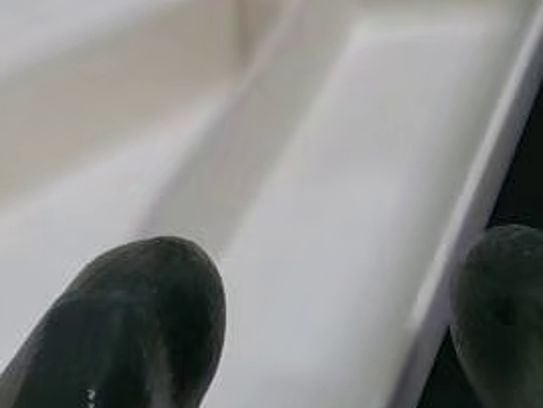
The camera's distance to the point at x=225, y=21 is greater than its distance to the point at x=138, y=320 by 11.8 cm.
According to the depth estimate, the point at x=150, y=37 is 18.8 cm from the camera.
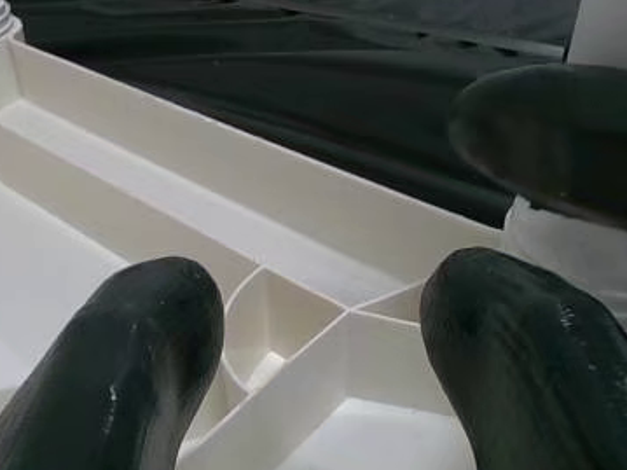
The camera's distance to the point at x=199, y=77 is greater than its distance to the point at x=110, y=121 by 6.3 cm.
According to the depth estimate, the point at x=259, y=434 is 16.5 cm from the camera.
